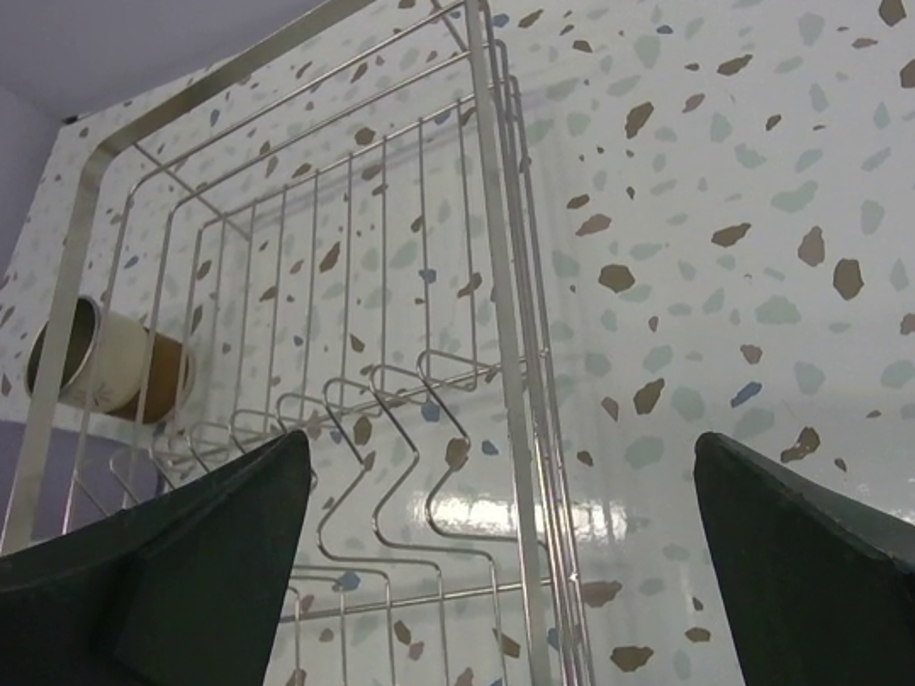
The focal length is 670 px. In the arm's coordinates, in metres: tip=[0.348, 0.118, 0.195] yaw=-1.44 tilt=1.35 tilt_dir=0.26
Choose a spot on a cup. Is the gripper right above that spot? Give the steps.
Cup: pixel (117, 354)
Spot straight below the gripper: (700, 561)
Error right in the picture ≈ -0.353 m
Error up in the picture ≈ 0.149 m
Picture right, in the arm's axes = (cos(yaw), sin(yaw)) = (cos(-1.44), sin(-1.44)) = (0.130, -0.991)
Picture up, in the arm's axes = (-sin(yaw), cos(yaw)) = (0.991, 0.130)
Move = error right * picture right + error up * picture up = -0.353 * (0.130, -0.991) + 0.149 * (0.991, 0.130) = (0.102, 0.369) m
Goal = tip + move = (0.348, 0.118) + (0.102, 0.369) = (0.450, 0.487) m
Length of the move = sqrt(0.102^2 + 0.369^2) = 0.383 m
Lined up (within 0.02 m)? 0.383 >= 0.02, so no
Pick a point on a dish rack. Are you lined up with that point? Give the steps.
Dish rack: pixel (342, 269)
Spot straight below the gripper: (700, 561)
Error right in the picture ≈ -0.220 m
Error up in the picture ≈ 0.213 m
Picture right, in the arm's axes = (cos(yaw), sin(yaw)) = (cos(-1.44), sin(-1.44)) = (0.130, -0.991)
Picture up, in the arm's axes = (-sin(yaw), cos(yaw)) = (0.991, 0.130)
Move = error right * picture right + error up * picture up = -0.220 * (0.130, -0.991) + 0.213 * (0.991, 0.130) = (0.182, 0.246) m
Goal = tip + move = (0.348, 0.118) + (0.182, 0.246) = (0.530, 0.364) m
Length of the move = sqrt(0.182^2 + 0.246^2) = 0.306 m
Lined up (within 0.02 m)? 0.306 >= 0.02, so no
